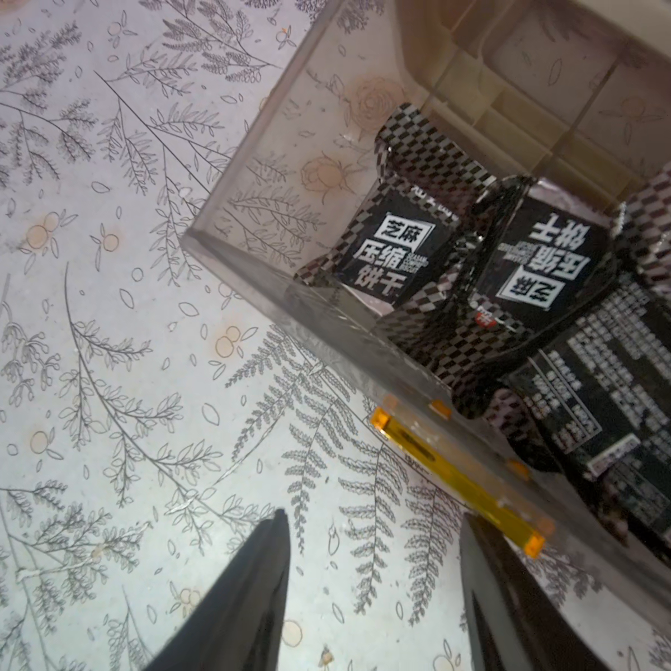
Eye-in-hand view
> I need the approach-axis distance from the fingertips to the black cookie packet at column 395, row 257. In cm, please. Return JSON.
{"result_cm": 6}
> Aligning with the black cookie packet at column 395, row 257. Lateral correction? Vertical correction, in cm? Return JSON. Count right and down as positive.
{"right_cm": 1, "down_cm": -5}
